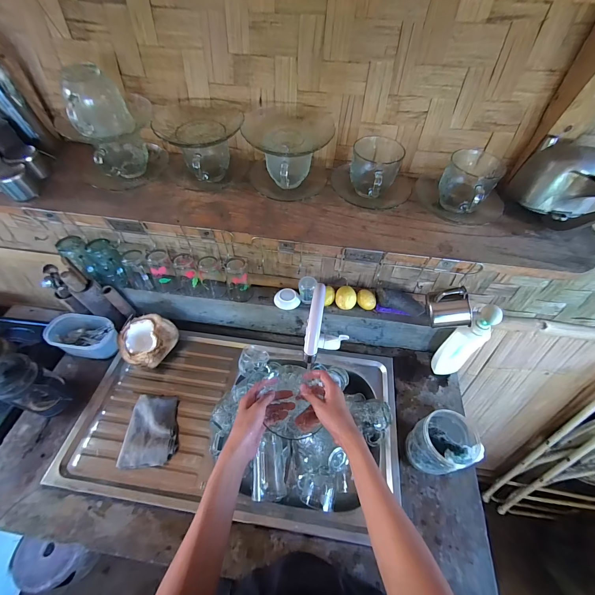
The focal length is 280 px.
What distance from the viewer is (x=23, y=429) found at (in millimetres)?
670

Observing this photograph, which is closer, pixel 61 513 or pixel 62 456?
pixel 61 513

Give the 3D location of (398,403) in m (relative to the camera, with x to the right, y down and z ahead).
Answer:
(0.251, 0.264, 0.691)

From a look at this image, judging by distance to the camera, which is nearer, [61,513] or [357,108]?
[357,108]

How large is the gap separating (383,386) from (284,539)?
1.287 feet

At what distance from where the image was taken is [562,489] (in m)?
1.128

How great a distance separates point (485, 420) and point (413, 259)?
89.3 cm

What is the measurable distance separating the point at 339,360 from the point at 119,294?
2.078ft

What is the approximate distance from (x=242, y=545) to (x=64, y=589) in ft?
4.184

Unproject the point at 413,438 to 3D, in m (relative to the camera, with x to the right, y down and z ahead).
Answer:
(0.242, 0.293, 0.580)

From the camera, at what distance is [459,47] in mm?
403

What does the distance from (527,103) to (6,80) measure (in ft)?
2.733

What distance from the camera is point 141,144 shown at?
472 mm

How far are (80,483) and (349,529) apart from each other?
578mm

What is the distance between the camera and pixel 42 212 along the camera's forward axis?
47.0 cm

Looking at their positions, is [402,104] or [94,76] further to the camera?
[402,104]

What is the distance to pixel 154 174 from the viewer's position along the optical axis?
0.501 m

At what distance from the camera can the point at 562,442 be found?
3.077ft

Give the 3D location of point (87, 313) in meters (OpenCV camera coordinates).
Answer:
(-0.578, 0.043, 0.765)

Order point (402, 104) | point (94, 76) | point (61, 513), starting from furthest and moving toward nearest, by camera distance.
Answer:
1. point (61, 513)
2. point (402, 104)
3. point (94, 76)

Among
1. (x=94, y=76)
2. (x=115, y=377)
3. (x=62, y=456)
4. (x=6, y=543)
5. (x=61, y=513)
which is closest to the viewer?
(x=94, y=76)

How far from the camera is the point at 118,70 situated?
1.559 feet

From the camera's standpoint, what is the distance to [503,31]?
1.273 feet
